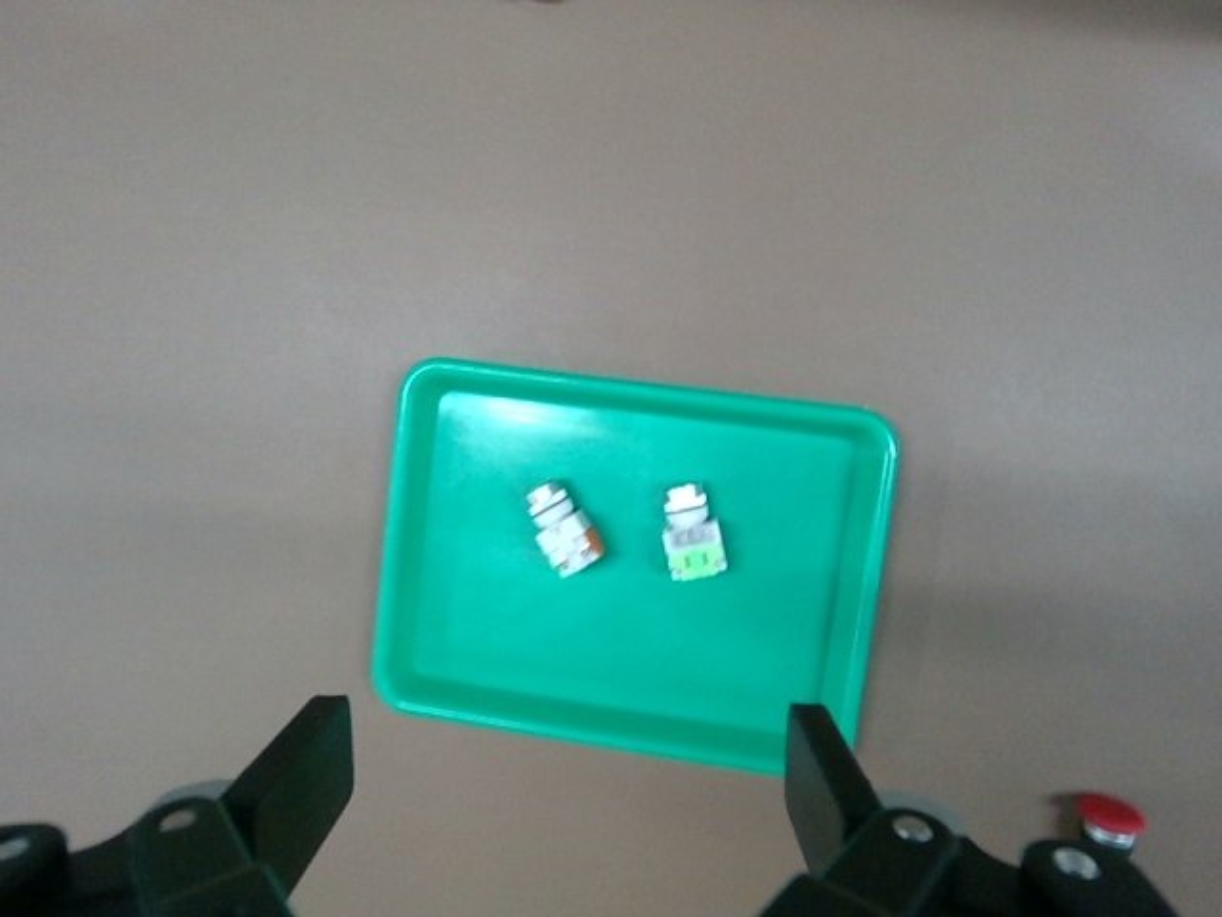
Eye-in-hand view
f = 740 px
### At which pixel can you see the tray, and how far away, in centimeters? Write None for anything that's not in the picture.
column 459, row 660, 54.3 centimeters

